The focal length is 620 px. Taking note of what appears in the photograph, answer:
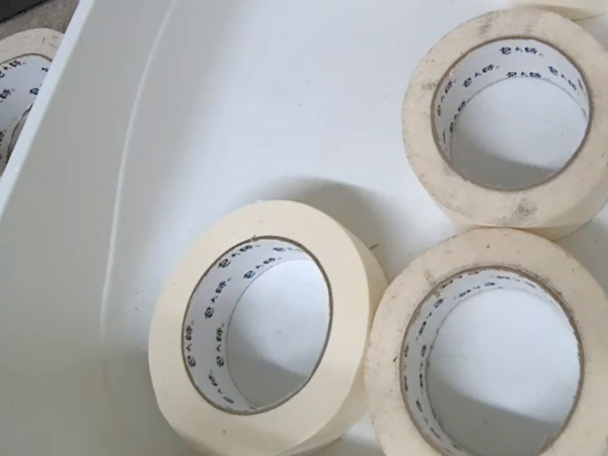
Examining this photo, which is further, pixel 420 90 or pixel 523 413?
pixel 420 90

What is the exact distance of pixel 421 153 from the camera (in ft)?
0.996

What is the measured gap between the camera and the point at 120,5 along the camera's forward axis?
0.361 metres

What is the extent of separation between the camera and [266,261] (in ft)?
1.167

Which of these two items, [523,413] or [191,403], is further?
[191,403]

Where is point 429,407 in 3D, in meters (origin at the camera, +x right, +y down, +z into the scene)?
(0.062, 0.080, 0.296)

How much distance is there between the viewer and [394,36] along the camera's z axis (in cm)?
37.6

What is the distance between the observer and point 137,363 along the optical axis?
38.0cm

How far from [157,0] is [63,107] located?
7.9 cm

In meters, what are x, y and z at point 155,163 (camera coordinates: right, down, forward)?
(-0.081, -0.037, 0.394)

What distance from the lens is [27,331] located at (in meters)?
0.346

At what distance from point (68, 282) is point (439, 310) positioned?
0.196 meters

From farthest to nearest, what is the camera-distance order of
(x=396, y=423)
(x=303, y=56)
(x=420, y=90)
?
(x=303, y=56) → (x=420, y=90) → (x=396, y=423)

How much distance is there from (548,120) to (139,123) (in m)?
0.232

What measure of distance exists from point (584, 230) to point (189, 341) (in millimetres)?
206

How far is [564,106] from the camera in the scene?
315 millimetres

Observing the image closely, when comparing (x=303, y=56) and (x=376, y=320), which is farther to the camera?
(x=303, y=56)

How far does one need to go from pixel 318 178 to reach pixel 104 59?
126 millimetres

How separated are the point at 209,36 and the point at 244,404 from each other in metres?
0.210

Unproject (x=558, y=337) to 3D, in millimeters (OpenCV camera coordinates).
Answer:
(123, 50, 283)

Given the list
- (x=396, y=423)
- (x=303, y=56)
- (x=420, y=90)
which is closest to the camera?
(x=396, y=423)

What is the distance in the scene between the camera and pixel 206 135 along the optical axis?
1.340 feet

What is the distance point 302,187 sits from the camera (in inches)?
14.63
